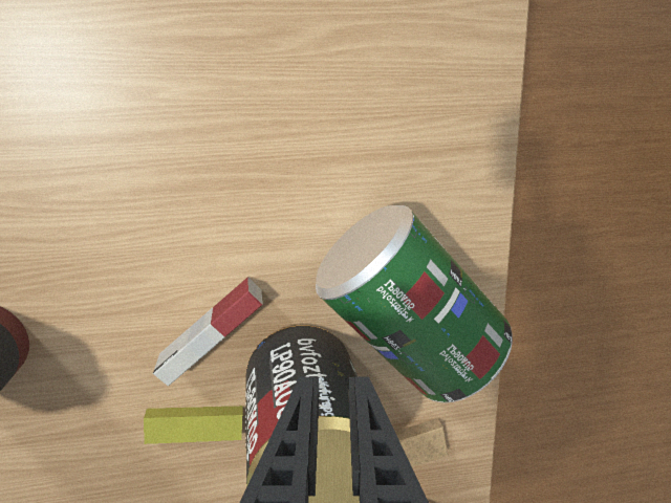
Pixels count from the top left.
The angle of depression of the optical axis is 70°.
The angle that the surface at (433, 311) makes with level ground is 10°.
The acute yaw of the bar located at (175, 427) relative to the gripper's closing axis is 5°.
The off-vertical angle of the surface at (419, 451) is 90°.
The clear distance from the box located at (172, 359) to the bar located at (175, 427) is 1.3 inches.
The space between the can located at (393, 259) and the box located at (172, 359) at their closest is 1.3 inches.
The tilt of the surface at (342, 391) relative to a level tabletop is 90°.
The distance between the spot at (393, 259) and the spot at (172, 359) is 5.9 inches.
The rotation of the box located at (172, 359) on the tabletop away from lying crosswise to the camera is 40°.
